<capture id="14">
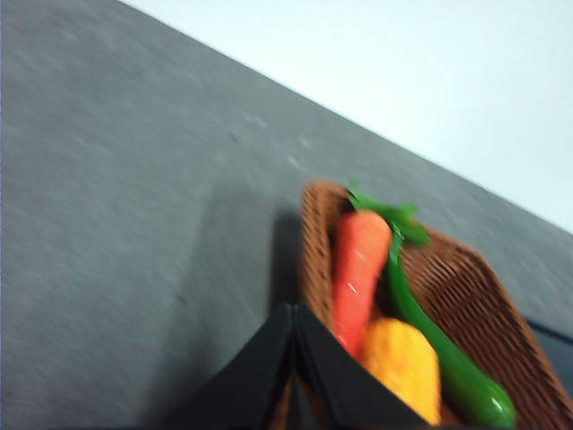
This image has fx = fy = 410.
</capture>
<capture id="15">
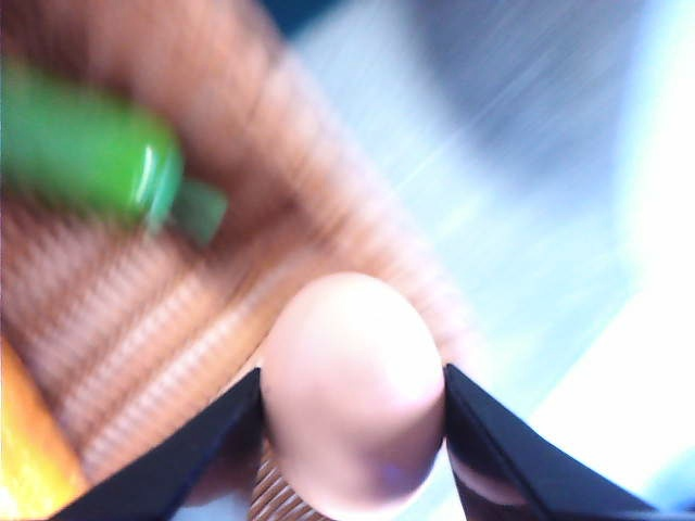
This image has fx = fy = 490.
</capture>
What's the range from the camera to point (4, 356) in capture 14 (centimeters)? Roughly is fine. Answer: approx. 19 centimeters
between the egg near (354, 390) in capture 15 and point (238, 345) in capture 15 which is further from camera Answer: point (238, 345) in capture 15
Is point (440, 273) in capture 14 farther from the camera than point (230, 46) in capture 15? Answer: yes
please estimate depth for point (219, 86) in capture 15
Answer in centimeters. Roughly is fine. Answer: approx. 14 centimeters
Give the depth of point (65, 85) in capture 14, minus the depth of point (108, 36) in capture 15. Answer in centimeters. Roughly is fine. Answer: 23 centimeters
